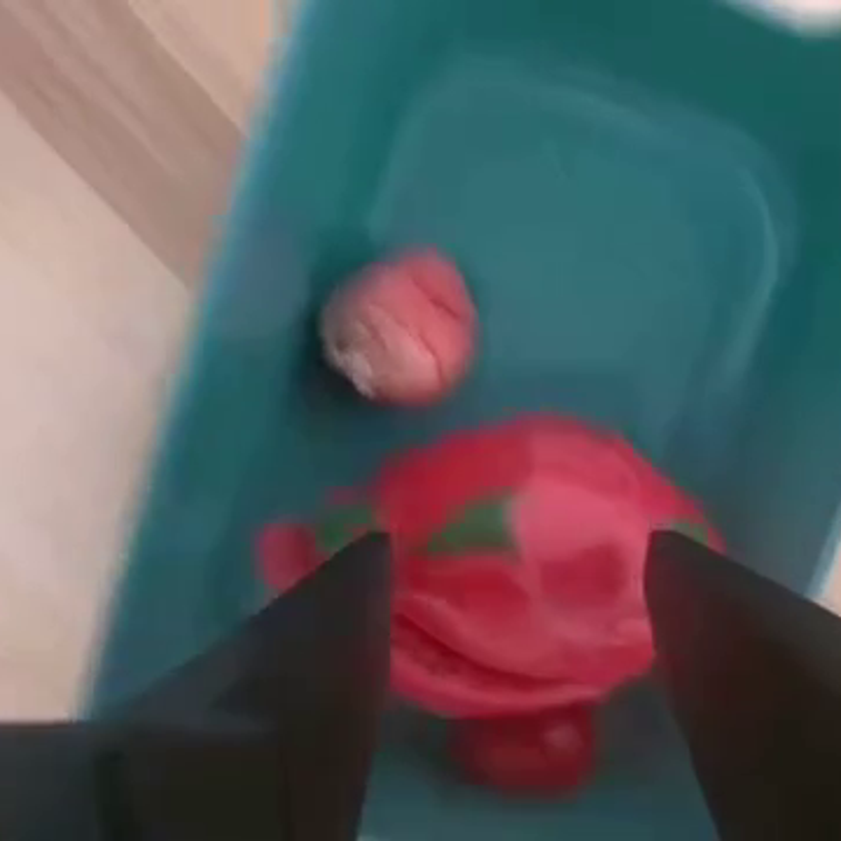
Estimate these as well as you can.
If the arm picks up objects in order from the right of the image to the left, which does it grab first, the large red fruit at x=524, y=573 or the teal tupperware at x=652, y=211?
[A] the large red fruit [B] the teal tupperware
[B] the teal tupperware
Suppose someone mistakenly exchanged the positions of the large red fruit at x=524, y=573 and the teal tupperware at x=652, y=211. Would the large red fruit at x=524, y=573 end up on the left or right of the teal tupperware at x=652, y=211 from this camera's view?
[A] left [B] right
[B] right
